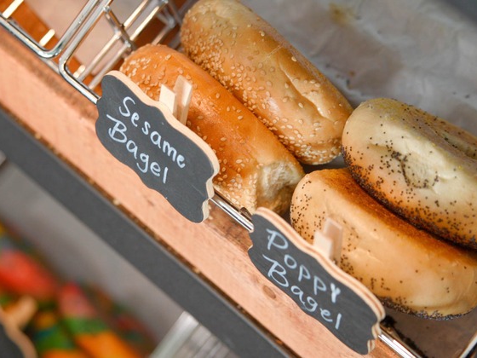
depth of the chalkboard sign at (157, 146) - 49.9 centimeters.
the wooden clothespin clip at (177, 98) z-depth - 49.6 centimeters.
farther target (the point at (355, 307), the point at (399, 1)) - The point at (399, 1).
measured depth of the point at (14, 188) - 95.0 centimeters.
the wooden clothespin clip at (177, 98) to the chalkboard sign at (157, 146) dist - 2.4 centimeters.
distance from camera to the point at (468, 68) - 61.0 centimeters.
